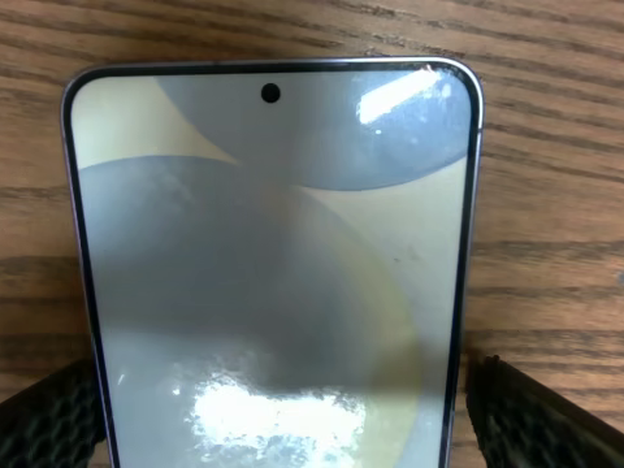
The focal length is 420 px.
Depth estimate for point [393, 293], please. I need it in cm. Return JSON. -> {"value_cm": 9}
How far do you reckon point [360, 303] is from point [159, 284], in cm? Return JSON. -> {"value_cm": 4}
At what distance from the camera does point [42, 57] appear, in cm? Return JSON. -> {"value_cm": 8}
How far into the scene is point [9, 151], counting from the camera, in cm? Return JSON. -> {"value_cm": 8}
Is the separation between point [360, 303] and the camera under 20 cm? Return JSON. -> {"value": true}
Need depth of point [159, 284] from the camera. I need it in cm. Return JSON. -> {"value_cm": 8}
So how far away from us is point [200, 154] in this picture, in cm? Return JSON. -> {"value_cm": 8}
